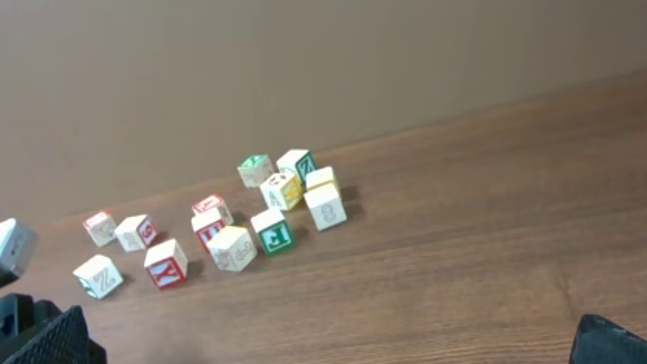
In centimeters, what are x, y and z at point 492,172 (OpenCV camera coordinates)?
(16.2, -0.9, 47.7)

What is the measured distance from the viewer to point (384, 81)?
599 millimetres

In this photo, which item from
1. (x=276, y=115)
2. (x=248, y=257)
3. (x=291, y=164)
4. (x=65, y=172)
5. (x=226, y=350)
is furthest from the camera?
(x=65, y=172)

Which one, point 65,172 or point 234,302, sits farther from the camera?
point 65,172

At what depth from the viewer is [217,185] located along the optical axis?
2.205 ft

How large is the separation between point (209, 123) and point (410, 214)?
317 millimetres

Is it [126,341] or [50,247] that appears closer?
[126,341]

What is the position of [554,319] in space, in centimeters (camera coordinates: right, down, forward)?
(14.3, 8.5, 31.2)

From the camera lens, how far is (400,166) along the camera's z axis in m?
0.55

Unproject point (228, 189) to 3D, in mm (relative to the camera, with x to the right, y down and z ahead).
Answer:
(-121, 9, 645)

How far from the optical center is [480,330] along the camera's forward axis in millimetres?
326

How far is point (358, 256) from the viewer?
435 mm

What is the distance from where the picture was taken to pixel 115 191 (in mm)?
729

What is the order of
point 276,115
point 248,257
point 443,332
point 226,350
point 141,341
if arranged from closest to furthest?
point 443,332 < point 226,350 < point 141,341 < point 248,257 < point 276,115

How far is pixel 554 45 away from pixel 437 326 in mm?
378

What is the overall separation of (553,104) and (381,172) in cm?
20.9

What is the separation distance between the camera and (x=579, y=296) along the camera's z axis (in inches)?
12.61

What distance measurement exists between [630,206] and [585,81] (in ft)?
0.82

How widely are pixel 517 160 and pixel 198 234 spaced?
0.33 metres

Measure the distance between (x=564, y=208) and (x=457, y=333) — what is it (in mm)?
148

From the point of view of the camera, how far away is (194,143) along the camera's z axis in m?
0.67

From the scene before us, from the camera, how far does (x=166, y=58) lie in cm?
61.5

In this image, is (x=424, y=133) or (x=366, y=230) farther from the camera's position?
(x=424, y=133)
